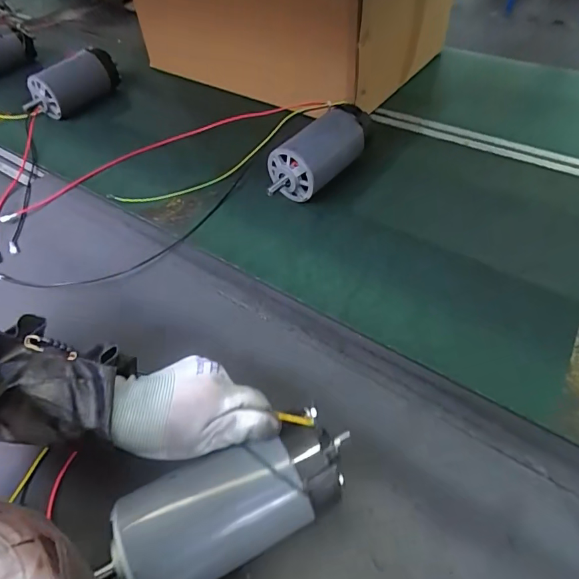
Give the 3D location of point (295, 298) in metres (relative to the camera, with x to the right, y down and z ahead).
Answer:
(0.007, 0.010, 0.499)

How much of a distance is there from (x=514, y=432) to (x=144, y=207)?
536mm

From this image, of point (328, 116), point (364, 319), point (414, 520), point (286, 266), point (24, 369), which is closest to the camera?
point (24, 369)

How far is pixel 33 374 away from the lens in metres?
0.310

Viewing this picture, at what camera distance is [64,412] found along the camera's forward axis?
1.007 ft

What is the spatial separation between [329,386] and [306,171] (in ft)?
0.971

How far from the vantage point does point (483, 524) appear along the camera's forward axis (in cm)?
34.0

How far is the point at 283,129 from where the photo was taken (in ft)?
2.173

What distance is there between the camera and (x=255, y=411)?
32.3 centimetres

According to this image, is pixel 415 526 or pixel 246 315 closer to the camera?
pixel 415 526

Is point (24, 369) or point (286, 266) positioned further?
point (286, 266)

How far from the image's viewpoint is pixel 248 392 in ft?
1.095

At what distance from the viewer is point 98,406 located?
310 mm

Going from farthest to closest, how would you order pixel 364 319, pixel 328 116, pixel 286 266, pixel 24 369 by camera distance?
1. pixel 328 116
2. pixel 286 266
3. pixel 364 319
4. pixel 24 369

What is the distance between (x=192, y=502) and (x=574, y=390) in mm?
360

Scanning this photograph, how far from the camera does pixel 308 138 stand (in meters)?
0.596

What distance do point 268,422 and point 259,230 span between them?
0.306 m

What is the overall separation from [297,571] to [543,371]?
293mm

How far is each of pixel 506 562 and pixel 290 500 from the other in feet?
0.549

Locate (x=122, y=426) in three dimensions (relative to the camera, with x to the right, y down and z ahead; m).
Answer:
(-0.118, 0.097, 0.305)

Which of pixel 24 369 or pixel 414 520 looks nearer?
pixel 24 369

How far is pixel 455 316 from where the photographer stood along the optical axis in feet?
1.557

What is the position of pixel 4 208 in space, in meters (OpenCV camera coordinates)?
(-0.420, -0.119, 0.639)
